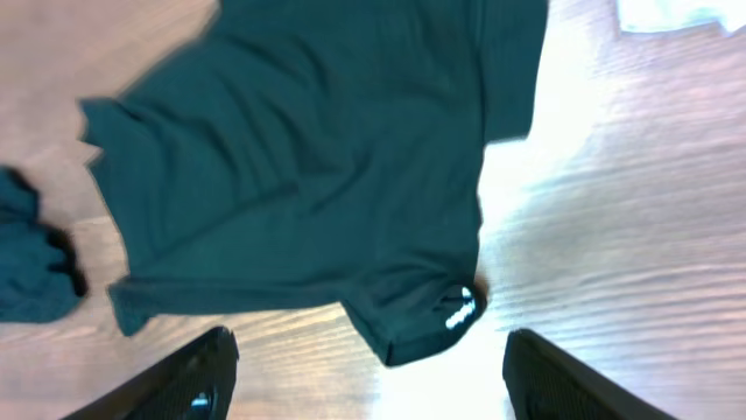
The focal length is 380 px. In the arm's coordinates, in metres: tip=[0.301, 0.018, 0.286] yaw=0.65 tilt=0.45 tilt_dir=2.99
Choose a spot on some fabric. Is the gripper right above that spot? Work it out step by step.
Fabric: pixel (286, 168)
Spot straight below the gripper: (466, 213)
Offset right in the picture ≈ -0.201 m
Offset up in the picture ≈ 0.042 m
Picture right, in the arm's axes = (cos(yaw), sin(yaw)) = (cos(0.65), sin(0.65)) = (0.796, 0.605)
Picture up, in the arm's axes = (-sin(yaw), cos(yaw)) = (-0.605, 0.796)
Move = offset right × picture right + offset up × picture up = -0.201 × (0.796, 0.605) + 0.042 × (-0.605, 0.796) = (-0.185, -0.088) m
Goal = tip + move = (0.301, 0.018) + (-0.185, -0.088) = (0.116, -0.070) m
Length of the move = √((-0.185)² + (-0.088)²) = 0.205 m
Lined up (within 0.02 m)? 0.205 ≥ 0.02, so no
